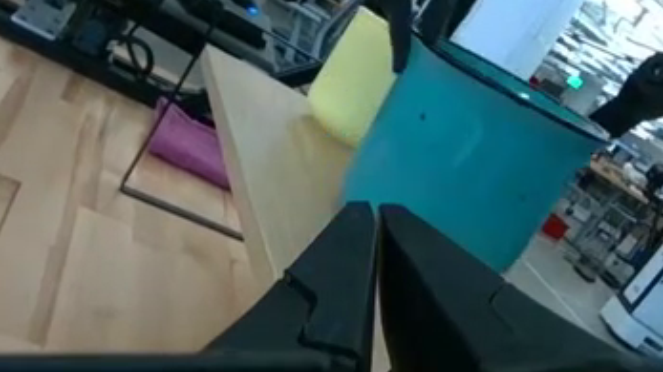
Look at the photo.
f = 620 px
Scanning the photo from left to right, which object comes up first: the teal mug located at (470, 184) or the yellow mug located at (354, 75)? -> The yellow mug.
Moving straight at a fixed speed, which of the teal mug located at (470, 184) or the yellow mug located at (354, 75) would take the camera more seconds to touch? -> The yellow mug.
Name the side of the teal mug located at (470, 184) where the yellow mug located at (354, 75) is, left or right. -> Left.
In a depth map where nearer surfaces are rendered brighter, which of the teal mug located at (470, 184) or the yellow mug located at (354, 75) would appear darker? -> The yellow mug.
